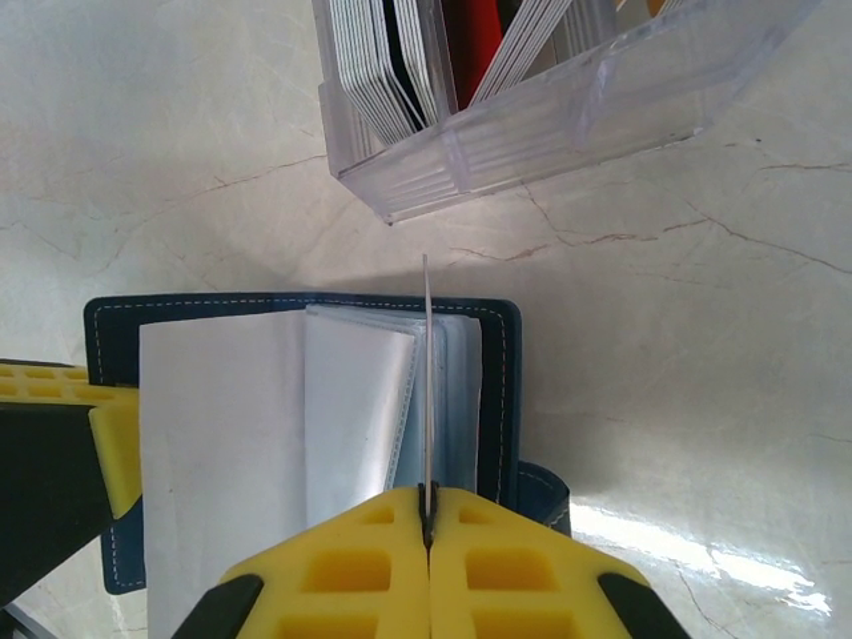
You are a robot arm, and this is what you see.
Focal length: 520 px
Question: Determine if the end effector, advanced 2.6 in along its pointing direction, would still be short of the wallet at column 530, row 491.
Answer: no

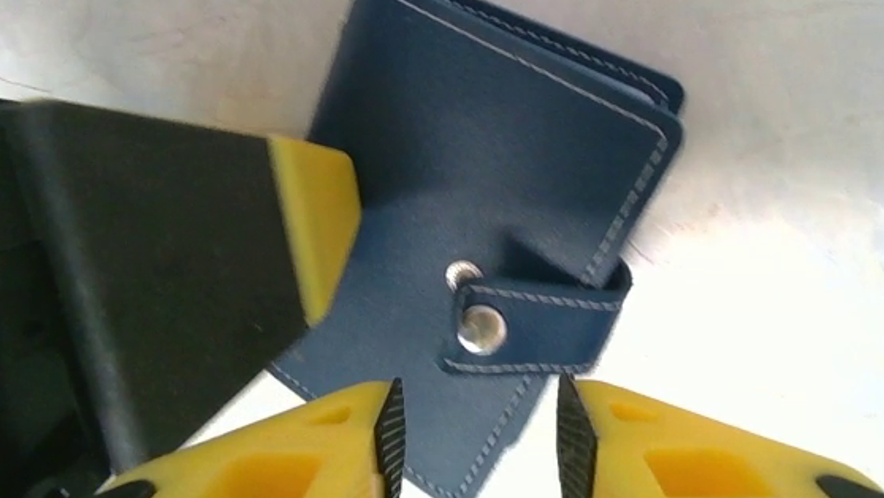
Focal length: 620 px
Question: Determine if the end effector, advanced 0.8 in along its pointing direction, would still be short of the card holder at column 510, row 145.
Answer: yes

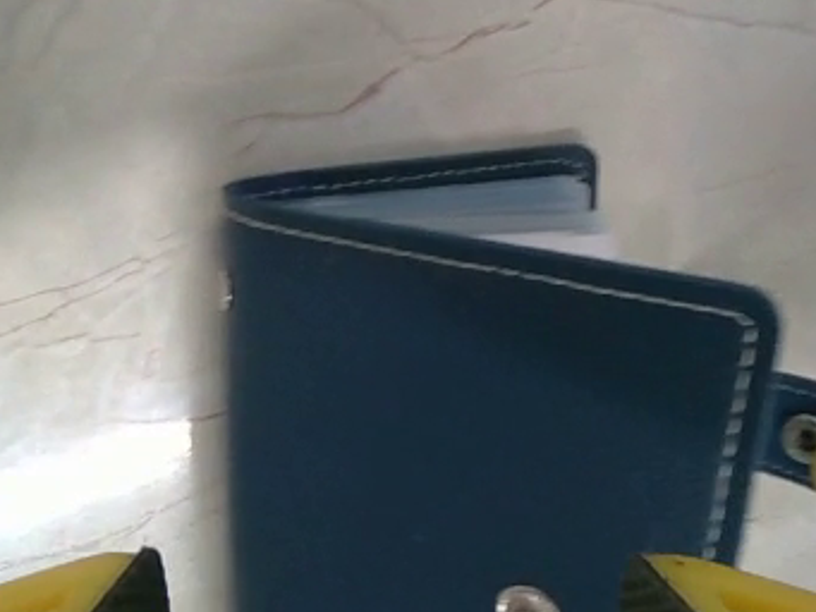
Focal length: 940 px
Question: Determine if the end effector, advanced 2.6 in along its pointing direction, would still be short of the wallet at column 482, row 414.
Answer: no

